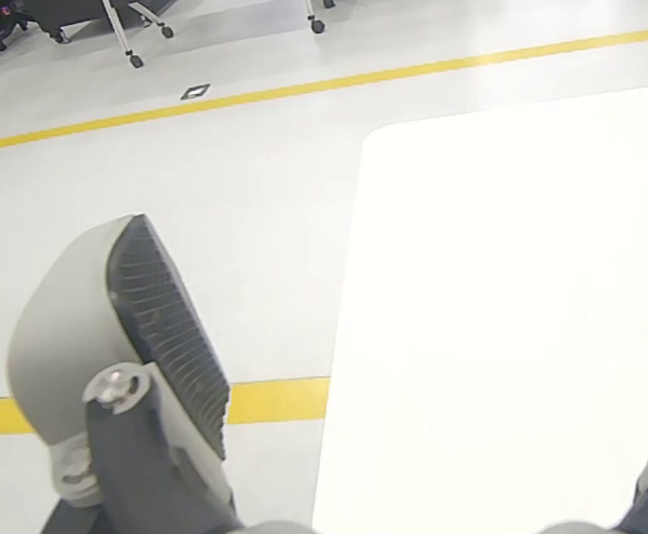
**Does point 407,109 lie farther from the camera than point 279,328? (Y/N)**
Y

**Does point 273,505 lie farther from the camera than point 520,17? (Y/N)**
N

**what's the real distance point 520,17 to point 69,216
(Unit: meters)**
2.05

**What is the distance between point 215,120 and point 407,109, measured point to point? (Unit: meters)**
0.85

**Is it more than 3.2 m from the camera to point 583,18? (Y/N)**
N

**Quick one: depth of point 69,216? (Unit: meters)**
2.12

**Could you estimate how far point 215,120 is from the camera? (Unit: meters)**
2.29

